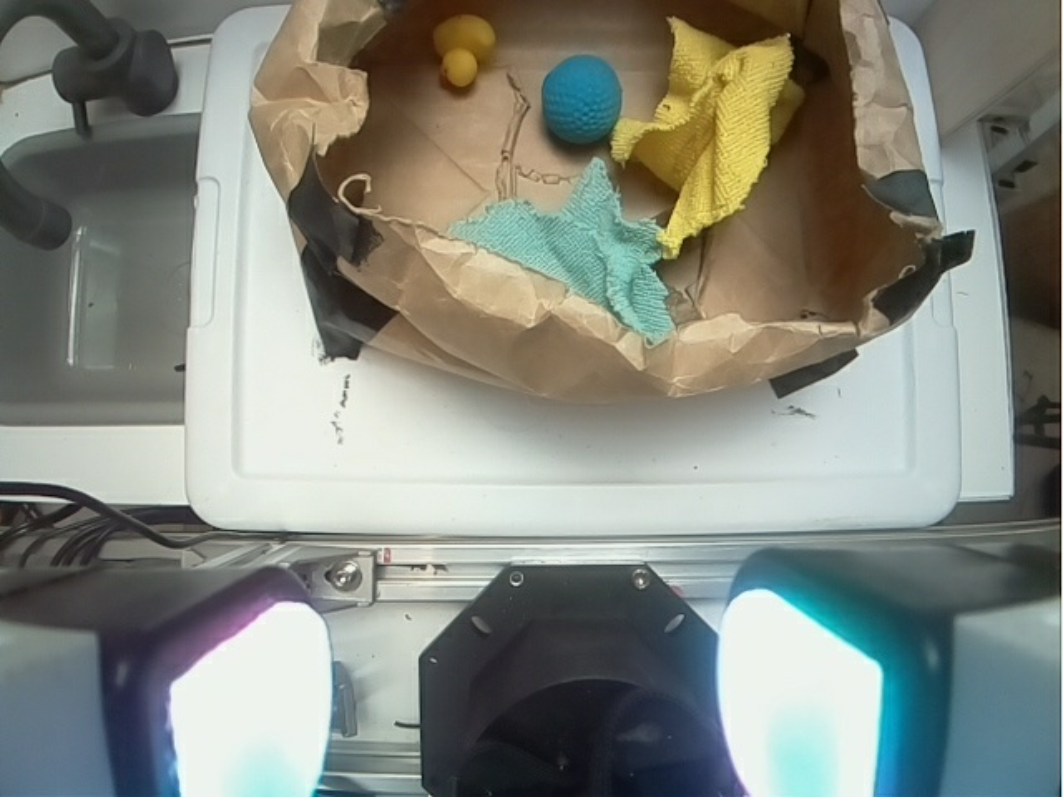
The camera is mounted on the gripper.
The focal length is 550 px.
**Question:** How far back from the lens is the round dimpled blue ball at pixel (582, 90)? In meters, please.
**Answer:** 0.249 meters

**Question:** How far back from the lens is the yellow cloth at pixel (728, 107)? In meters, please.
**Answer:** 0.220 meters

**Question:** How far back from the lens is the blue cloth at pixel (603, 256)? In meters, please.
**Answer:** 0.250 meters

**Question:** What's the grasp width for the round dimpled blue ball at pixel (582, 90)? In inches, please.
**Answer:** 1.4 inches

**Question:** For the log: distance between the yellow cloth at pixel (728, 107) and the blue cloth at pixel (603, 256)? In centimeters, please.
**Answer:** 7.9 centimeters

